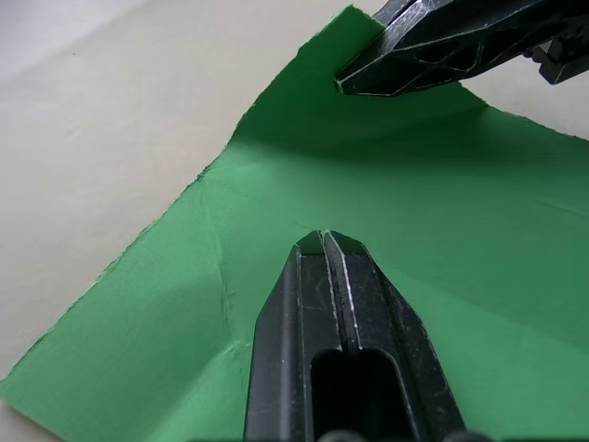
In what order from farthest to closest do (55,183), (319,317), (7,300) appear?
(55,183)
(7,300)
(319,317)

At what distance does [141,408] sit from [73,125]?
0.304 feet

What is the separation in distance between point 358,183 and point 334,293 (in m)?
0.057

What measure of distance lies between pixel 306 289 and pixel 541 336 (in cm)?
7.1

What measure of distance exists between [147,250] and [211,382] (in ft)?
0.124

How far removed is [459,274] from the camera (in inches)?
4.08

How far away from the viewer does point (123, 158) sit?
0.375ft

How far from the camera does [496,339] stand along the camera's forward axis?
9.3 centimetres

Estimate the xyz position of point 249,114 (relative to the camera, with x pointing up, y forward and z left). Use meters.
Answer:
(0.036, 0.125, 0.015)

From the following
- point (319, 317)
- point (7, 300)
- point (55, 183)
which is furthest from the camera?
point (55, 183)

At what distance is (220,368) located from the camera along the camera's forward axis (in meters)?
0.083

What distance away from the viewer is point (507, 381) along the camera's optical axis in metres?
0.088

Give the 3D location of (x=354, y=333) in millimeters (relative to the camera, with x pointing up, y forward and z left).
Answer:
(-18, 59, -10)

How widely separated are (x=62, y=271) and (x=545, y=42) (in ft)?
0.472

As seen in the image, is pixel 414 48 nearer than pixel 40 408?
No

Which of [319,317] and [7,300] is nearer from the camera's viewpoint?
[319,317]

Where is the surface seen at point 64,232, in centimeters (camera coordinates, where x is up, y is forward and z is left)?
(-0.3, 9.6, 6.1)

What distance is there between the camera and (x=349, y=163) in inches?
4.74

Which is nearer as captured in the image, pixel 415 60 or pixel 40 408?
pixel 40 408

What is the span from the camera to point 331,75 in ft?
0.373

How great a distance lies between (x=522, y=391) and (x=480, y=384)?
11 millimetres

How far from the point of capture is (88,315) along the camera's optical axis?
8.4 centimetres

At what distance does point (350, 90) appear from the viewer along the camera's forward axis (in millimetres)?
110
